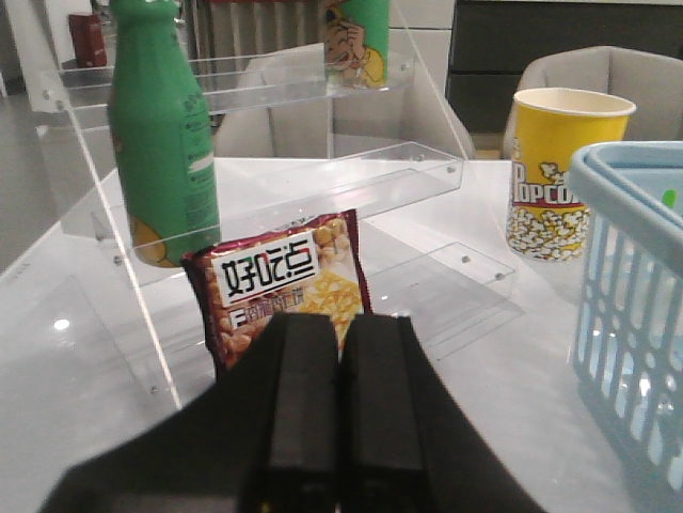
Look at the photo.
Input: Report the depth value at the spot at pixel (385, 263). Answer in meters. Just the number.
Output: 0.595
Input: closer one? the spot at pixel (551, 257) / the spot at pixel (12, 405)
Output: spot at pixel (12, 405)
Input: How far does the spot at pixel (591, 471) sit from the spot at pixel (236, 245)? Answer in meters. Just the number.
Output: 0.280
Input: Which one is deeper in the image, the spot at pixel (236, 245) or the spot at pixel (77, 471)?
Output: spot at pixel (236, 245)
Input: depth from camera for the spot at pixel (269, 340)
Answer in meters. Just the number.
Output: 0.100
